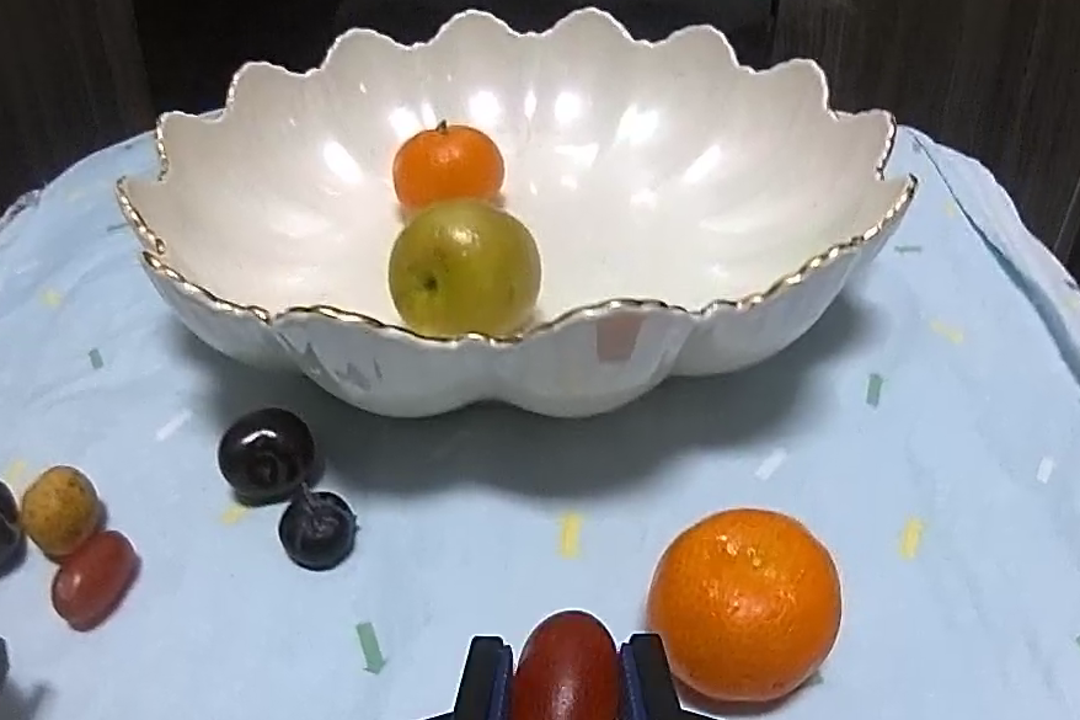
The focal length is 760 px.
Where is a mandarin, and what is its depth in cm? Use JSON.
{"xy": [747, 591], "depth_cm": 15.0}
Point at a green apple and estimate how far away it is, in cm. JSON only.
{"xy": [466, 257], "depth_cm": 21.6}
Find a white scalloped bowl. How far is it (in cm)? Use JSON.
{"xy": [699, 207], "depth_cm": 31.2}
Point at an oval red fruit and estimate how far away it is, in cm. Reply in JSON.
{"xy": [562, 691], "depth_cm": 11.1}
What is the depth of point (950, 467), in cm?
21.4
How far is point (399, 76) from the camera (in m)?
0.338
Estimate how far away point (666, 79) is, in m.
0.336
